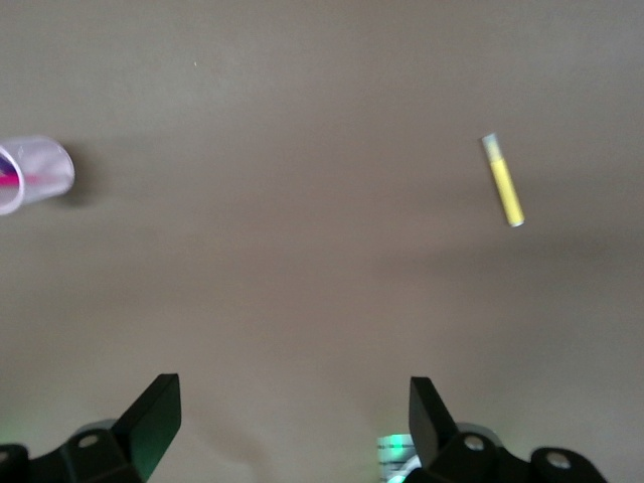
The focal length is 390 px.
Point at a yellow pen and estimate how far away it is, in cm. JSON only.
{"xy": [502, 180], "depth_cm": 52.0}
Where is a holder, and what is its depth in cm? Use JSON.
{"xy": [41, 169], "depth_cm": 51.4}
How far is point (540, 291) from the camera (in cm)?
57.4
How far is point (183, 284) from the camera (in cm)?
61.0
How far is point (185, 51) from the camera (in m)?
0.503
